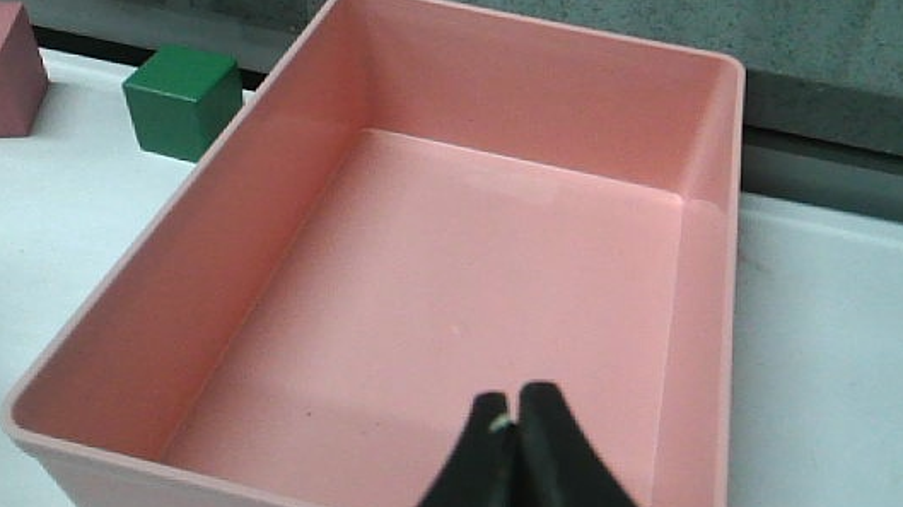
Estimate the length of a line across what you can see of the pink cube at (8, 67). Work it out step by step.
Real size: about 8.2 cm
Opposite edges: (8, 2), (8, 135)
Size in the image = 135 - 2 = 133 px
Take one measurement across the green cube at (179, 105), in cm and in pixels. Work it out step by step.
Real size: about 6.7 cm
Opposite edges: (169, 156), (191, 51)
Size in the image = sqrt((191 - 169)^2 + (156 - 51)^2) = 107 px
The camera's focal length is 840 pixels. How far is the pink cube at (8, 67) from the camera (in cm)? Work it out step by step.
Distance = focal length * real size / size in the image = 840 * 8.2 / 133 = 51.8 cm
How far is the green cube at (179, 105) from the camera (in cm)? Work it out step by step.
Distance = focal length * real size / size in the image = 840 * 6.7 / 107 = 52.6 cm
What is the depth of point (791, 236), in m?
0.532
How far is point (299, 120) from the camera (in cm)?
45.8
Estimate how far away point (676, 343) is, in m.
0.429
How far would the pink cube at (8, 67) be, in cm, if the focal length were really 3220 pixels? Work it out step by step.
Distance = focal length * real size / size in the image = 3220 * 8.2 / 133 = 198.5 cm
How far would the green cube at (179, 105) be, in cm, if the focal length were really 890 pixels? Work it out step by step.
Distance = focal length * real size / size in the image = 890 * 6.7 / 107 = 55.7 cm
